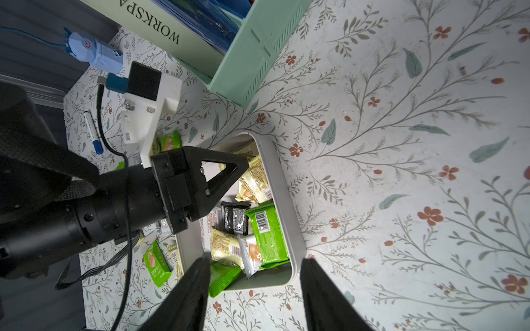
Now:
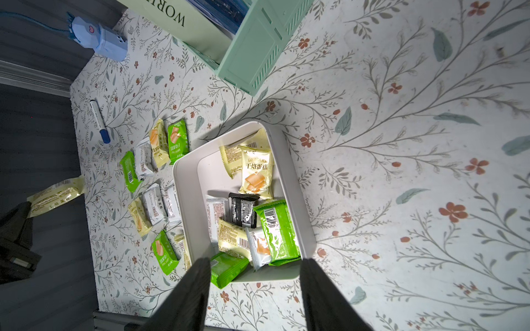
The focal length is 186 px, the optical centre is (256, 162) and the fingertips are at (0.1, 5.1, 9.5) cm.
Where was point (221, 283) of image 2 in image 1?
[213, 291]
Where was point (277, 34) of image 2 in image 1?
[266, 52]
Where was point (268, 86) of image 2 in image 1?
[258, 99]
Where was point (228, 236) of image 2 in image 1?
[220, 245]
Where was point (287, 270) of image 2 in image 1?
[279, 275]
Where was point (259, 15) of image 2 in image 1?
[248, 35]
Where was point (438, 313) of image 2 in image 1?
[422, 314]
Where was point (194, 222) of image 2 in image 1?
[187, 231]
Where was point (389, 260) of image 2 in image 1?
[374, 264]
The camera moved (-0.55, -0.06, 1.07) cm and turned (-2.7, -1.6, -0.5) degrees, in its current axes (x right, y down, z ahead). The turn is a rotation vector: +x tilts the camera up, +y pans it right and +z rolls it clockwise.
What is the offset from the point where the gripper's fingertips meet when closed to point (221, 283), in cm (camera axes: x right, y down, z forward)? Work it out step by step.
Match in image 1: (213, 291)
Lens distortion: small
Without the rotation = (213, 291) rotated by (2.7, 1.6, 0.5) degrees = (219, 277)
Disparity in y = 277 − 283 = -6 px, too small to triangulate
Estimated depth ≈ 24.5 cm
Right of the camera ≈ -4.6 cm
Down from the camera ≈ 14.9 cm
From the fingertips = (right, down, depth) − fingertips = (-4.6, 14.9, 24.5) − (0.1, 5.1, 9.5) = (-4.7, 9.8, 15.0) cm
Between the fingers? no
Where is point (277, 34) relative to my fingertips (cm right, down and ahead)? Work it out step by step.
Match in image 1: (266, 52)
Lens distortion: small
Without the rotation = (266, 52) rotated by (2.7, 1.6, 0.5) degrees = (273, 40)
Disparity in y = 40 − 34 = 6 px, too small to triangulate
Estimated depth ≈ 24.7 cm
Right of the camera ≈ 2.8 cm
Down from the camera ≈ -15.8 cm
From the fingertips = (right, down, depth) − fingertips = (2.8, -15.8, 24.7) − (0.1, 5.1, 9.5) = (2.7, -20.9, 15.2) cm
Between the fingers? no
